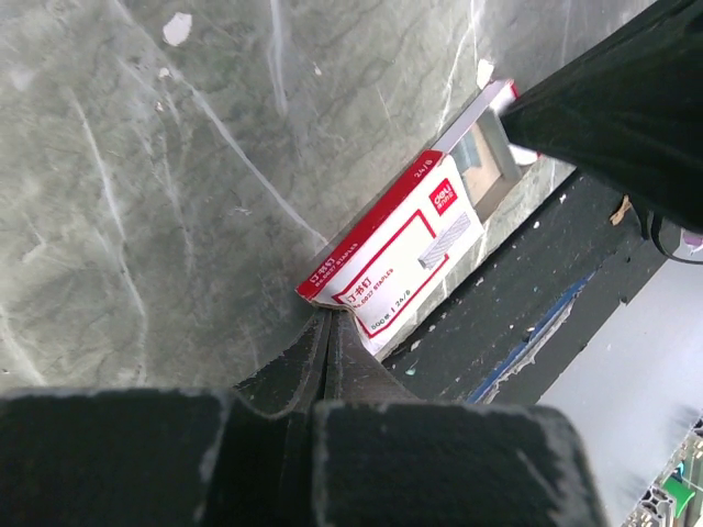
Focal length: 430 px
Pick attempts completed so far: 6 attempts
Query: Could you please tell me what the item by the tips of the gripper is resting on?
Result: A small red and white box is resting on a grey, marble-patterned surface.
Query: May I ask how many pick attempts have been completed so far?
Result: 6 attempts
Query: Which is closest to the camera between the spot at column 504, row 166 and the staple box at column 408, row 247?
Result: staple box at column 408, row 247
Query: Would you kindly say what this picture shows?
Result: It shows a close-up view from a gripper reaching a small red and white deli box on a grey marbled surface.
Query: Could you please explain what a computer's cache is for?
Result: A cache keeps recently or frequently used data close at hand so that it can be accessed more quickly.
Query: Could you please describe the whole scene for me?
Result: A dark gripper reaches in from the bottom of the view towards a red and white box lying on a grey surface with white veins. To the right there is a worn black strip with flecks of debris, and a pale surface beyond it. A dark object also comes in from the upper right, and a bit of green is visible in the bottom right corner.
